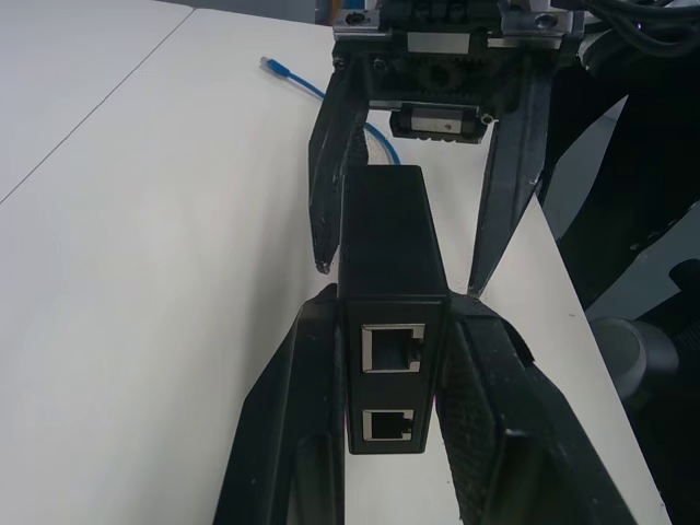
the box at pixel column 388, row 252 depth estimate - 9 cm
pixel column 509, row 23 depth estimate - 12 cm
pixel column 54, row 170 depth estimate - 31 cm
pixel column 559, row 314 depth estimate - 28 cm
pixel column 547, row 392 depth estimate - 6 cm
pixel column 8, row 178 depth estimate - 30 cm
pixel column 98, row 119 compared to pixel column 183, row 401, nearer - pixel column 183, row 401
